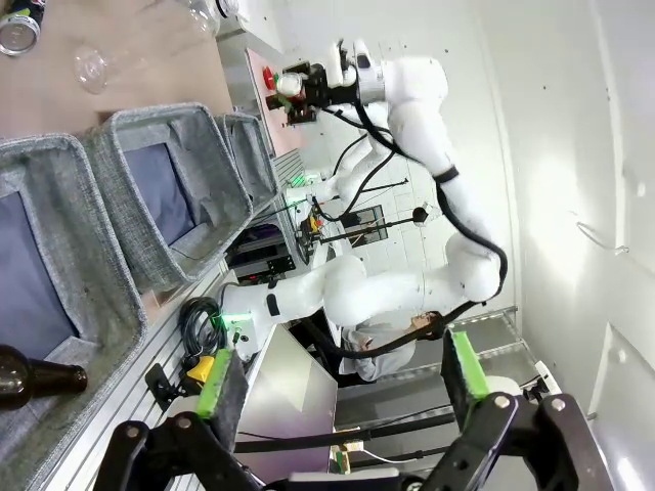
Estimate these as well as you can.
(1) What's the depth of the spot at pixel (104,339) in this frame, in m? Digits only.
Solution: 0.347
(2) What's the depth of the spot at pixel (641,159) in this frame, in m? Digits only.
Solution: 1.394
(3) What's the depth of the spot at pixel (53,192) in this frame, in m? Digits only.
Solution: 0.299
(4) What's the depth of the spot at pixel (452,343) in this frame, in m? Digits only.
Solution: 0.129
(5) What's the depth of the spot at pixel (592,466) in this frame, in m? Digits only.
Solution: 0.061
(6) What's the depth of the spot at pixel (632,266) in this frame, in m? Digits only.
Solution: 1.659
